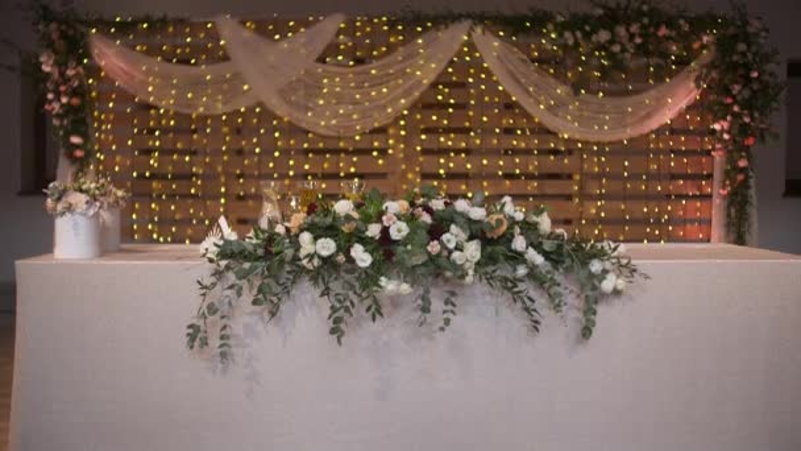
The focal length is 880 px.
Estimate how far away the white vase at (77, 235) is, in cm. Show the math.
Edge pixels: (53, 235), (100, 235)
Physical size: about 14.5 cm
Apparent size = 100 - 53 = 47 px
Distance = focal length * physical size / apparent size = 880 * 14.5 / 47 = 271.5 cm
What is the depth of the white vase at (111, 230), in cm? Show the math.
Edge pixels: (109, 207), (112, 252)
Physical size: about 15.4 cm
Apparent size = sqrt((112 - 109)^2 + (252 - 207)^2) = 45 px
Distance = focal length * physical size / apparent size = 880 * 15.4 / 45 = 301.2 cm
